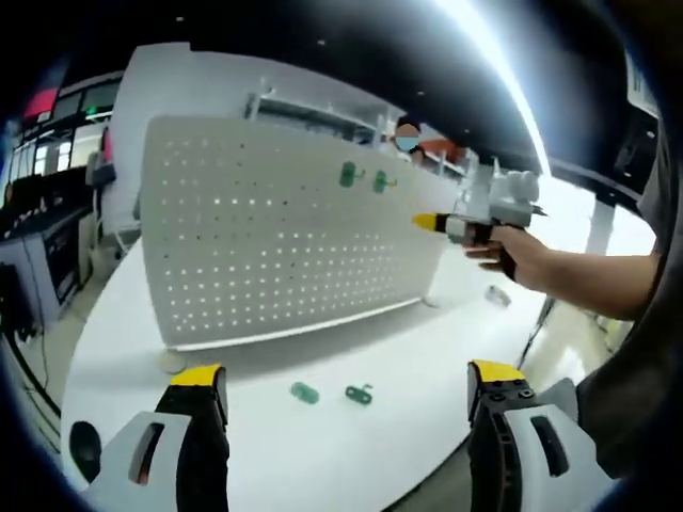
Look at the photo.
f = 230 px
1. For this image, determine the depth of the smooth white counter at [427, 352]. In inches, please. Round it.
About 18 in
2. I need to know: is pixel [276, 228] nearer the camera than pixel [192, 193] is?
No
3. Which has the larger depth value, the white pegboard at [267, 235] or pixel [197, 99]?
Pixel [197, 99]
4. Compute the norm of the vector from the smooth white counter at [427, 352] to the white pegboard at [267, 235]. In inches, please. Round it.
About 16 in
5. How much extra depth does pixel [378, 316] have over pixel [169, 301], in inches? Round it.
About 11 in
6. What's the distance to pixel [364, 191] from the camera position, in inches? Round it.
About 16 in
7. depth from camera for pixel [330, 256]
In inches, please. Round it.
About 16 in
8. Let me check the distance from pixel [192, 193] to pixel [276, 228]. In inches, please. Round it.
About 6 in
